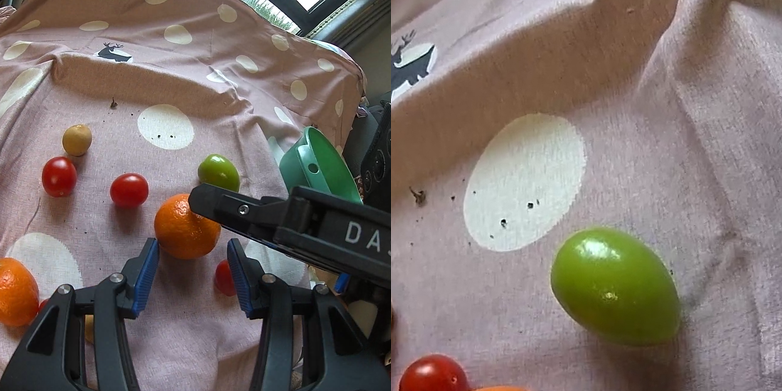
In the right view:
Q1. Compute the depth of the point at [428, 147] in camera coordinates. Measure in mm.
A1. Approx. 238 mm.

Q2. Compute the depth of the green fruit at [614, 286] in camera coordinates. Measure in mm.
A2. Approx. 128 mm.

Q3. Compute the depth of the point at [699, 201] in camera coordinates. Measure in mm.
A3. Approx. 152 mm.

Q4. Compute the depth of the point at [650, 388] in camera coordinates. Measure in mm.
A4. Approx. 134 mm.

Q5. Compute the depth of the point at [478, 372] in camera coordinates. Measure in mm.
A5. Approx. 167 mm.

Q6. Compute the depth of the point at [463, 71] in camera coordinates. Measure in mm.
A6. Approx. 219 mm.

